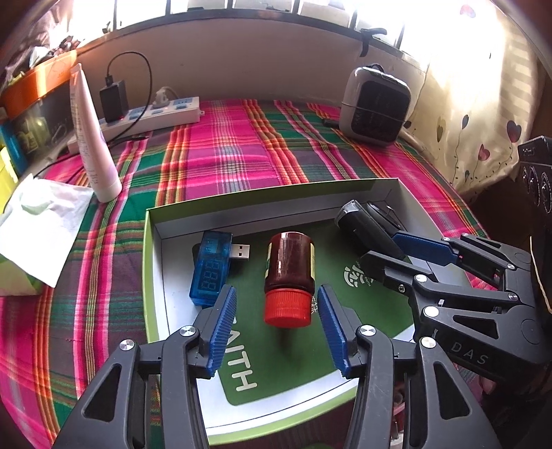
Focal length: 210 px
The surface at x=410, y=193 closer than the surface at x=319, y=284? Answer in JSON.

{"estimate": false}

Please compute the straight-line distance between the surface at x=319, y=284 and the surface at x=427, y=162. Report lengths in centimetres. No need to be exact. Answer in JSON.

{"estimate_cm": 41}

What's the camera depth reading for the surface at x=427, y=162? Report lengths in centimetres. No need to be exact. Answer in JSON.

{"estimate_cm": 36}

